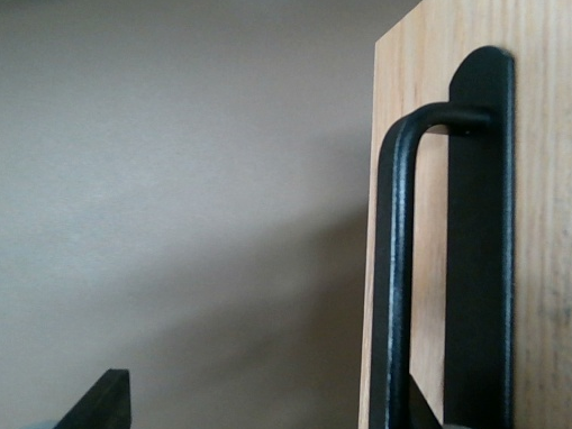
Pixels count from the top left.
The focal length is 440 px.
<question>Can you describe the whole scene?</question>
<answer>A black pull handle with a rounded backplate is mounted on a light wooden panel at the right. Behind it is a plain greyish surface with a soft shadow across it. A dark, angular piece, likely part of the gripper, pokes in at the bottom left.</answer>
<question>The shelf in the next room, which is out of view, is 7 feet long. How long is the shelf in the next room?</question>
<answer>7 feet</answer>
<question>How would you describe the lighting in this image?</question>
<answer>The lighting is dim and uneven, with a soft dark shadow falling across the plain background.</answer>
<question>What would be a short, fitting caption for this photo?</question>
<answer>Black handle on a wooden panel</answer>
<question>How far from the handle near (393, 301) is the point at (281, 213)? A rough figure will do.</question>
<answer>Approx. 27 cm</answer>
